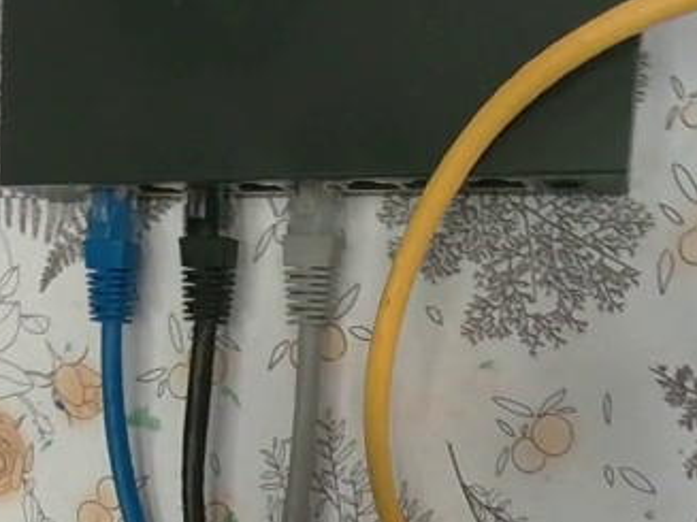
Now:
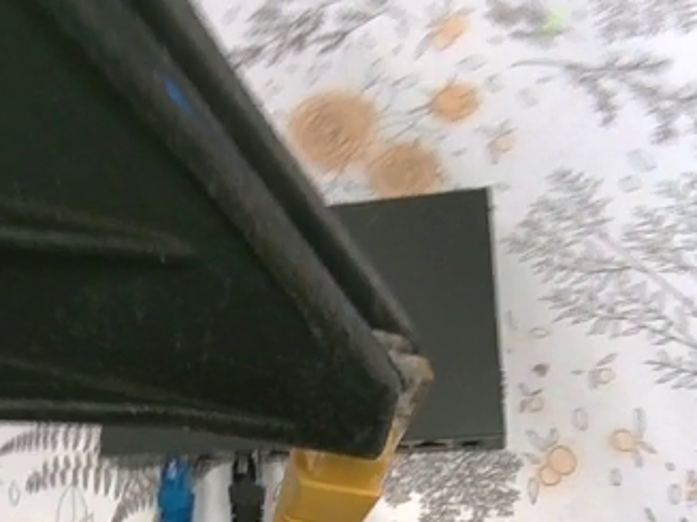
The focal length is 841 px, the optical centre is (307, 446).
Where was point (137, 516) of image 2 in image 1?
[74, 270]
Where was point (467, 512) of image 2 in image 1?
[548, 299]
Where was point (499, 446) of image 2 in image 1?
[617, 191]
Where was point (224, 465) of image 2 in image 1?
[179, 203]
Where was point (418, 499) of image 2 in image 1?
[472, 272]
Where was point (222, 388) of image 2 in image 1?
moved
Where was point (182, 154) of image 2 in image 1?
moved
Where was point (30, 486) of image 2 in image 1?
out of view
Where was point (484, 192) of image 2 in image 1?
out of view
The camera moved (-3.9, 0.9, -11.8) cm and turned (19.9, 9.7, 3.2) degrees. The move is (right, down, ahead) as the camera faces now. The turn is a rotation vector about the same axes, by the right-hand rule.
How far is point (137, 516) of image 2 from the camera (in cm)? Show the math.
Same point in image 1: (74, 270)
Lens distortion: small
With the camera's turn undone = (74, 270) rotated by (-19.9, -9.7, -3.2) degrees = (-88, 582)
Shift in x = -88 − 137 = -225 px
Pixels from centre = -88 − 307 = -395 px
Depth = (focal length × move right − pixels from centre × move ahead) / shift = (841 × (-3.9) − (-395) × (-11.8)) / (-225) = (-3279.9 − 4661) / (-225) = -7940.9 / (-225) = 35.3 cm
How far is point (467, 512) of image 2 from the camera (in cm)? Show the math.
Same point in image 1: (548, 299)
Lens distortion: small
With the camera's turn undone = (548, 299) rotated by (-19.9, -9.7, -3.2) degrees = (398, 586)
Shift in y = 586 − 512 = 74 px
Pixels from centre = 586 − 446 = 140 px
Depth = (focal length × move down − pixels from centre × move ahead) / shift = (841 × 0.9 − 140 × (-11.8)) / 74 = (756.9 − (-1652)) / 74 = 2408.9 / 74 = 32.6 cm
